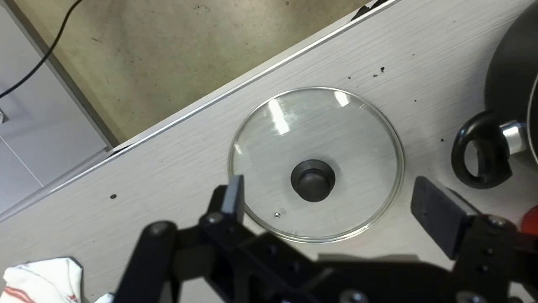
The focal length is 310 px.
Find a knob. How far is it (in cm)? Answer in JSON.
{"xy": [312, 174], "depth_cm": 39.4}
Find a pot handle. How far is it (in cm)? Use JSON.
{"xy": [481, 131], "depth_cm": 30.1}
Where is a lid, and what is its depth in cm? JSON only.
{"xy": [316, 152], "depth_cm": 43.8}
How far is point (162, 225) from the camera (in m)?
0.11
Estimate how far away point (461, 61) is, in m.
0.38
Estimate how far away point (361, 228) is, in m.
0.47
